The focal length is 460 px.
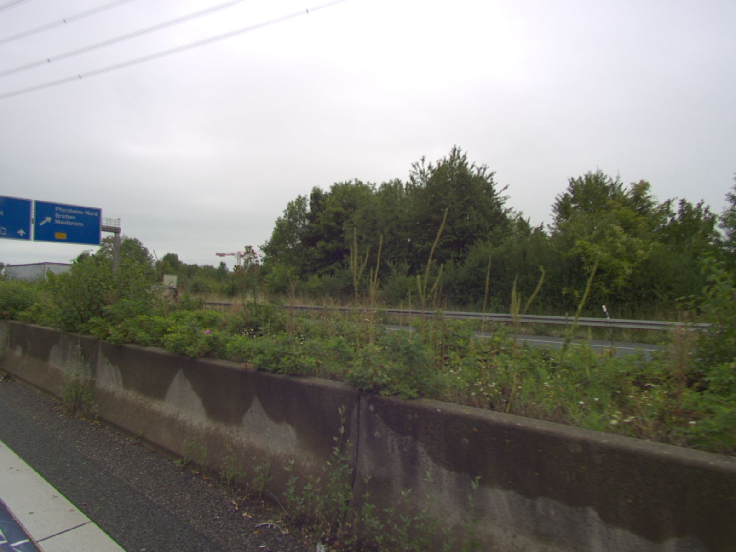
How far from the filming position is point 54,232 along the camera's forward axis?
4845cm

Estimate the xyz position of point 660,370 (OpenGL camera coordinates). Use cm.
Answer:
(582, -183, -944)

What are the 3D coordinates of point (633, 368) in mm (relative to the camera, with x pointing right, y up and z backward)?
(5533, -1871, -9883)

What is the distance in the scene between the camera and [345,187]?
4432cm

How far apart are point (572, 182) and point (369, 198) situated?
54.3 feet

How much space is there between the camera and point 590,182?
29.2 meters

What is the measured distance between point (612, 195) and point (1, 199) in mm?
54447

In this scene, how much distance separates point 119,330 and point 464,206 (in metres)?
28.8

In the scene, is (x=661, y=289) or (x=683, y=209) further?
(x=683, y=209)

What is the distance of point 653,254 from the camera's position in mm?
20737

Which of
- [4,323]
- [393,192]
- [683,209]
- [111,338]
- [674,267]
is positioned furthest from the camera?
[393,192]

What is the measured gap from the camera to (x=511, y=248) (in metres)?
24.7

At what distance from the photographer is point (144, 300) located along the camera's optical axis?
5.53m

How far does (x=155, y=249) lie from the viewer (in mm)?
5162

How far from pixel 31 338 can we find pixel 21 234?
50.2 metres

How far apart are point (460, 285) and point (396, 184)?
93.0 ft

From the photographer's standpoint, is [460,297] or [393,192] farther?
[393,192]

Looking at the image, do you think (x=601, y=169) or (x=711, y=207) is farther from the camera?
(x=601, y=169)

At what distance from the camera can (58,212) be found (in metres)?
48.7

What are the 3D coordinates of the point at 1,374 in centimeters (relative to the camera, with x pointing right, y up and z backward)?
(-591, -154, -713)

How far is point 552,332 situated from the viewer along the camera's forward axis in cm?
1951

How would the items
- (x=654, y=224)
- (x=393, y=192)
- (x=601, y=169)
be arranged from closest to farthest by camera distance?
(x=654, y=224) < (x=601, y=169) < (x=393, y=192)

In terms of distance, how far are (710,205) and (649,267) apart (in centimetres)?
730
